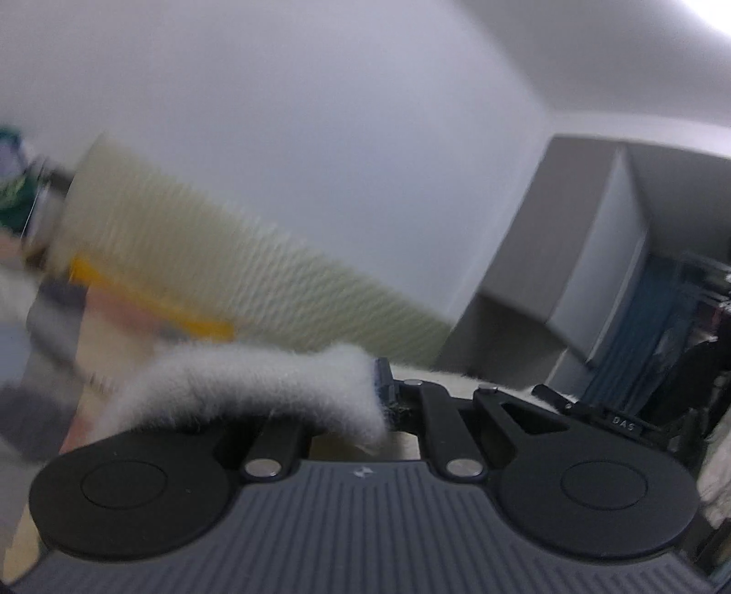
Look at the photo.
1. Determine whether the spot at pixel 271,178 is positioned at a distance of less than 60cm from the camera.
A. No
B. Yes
A. No
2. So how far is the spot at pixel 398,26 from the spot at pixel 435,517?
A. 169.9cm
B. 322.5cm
A. 169.9cm
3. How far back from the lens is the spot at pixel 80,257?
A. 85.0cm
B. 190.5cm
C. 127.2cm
A. 85.0cm
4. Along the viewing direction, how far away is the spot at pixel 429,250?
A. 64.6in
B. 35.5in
A. 64.6in
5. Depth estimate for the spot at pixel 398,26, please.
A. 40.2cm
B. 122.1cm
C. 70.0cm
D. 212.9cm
B. 122.1cm
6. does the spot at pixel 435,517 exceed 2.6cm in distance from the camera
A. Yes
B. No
A. Yes
